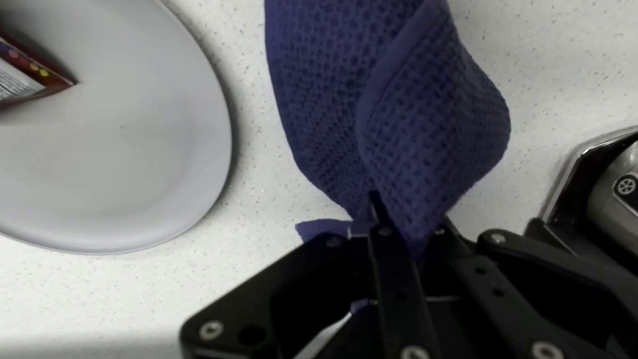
I want to know how far the cloth at (400, 114) is from the camera. Tell me briefly.
About 0.117 metres from the camera.
Out of the spot at (233, 149) and the spot at (408, 74), which is closer in? Tell me briefly.
The spot at (408, 74), it seems.
How far is the spot at (233, 149) away from the cloth at (400, 114)? Tell me briefly.
Approximately 0.231 metres.
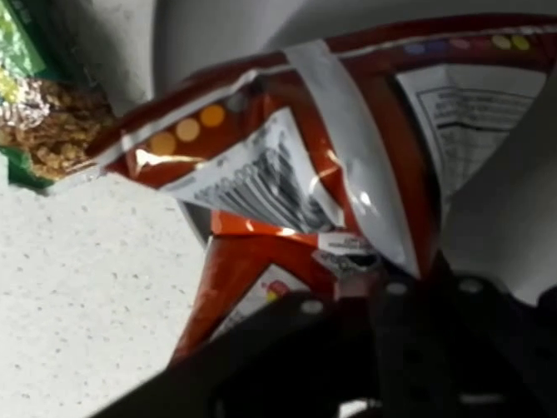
I want to know how far the bag at (216, 127) is from the camera. Tell me briefly.
About 0.142 metres from the camera.
Out of the spot at (214, 376) and the spot at (184, 15), which is closer in? Tell me briefly.
The spot at (214, 376), it seems.
How far is the bag at (216, 127) away from the spot at (39, 308)? Tell me briefly.
Approximately 0.175 metres.
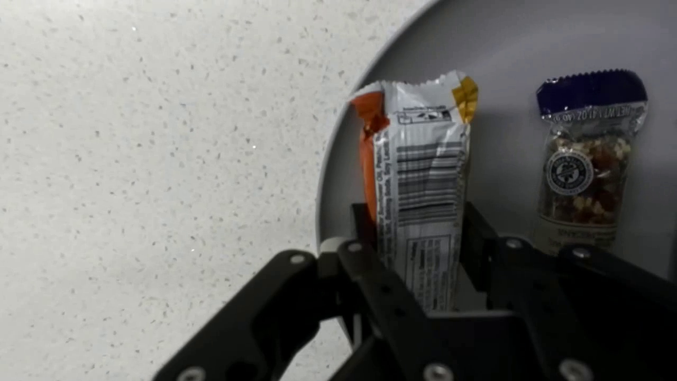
I want to know how far the snack bar at (422, 180) is from the camera. Tell me briefly.
About 0.141 metres from the camera.
Out of the spot at (266, 134) and the spot at (420, 309), which is closer in? Tell me briefly.
The spot at (420, 309), it seems.
How far is the spot at (319, 153) away from the snack bar at (422, 180)? Tell me briefly.
Approximately 0.078 metres.
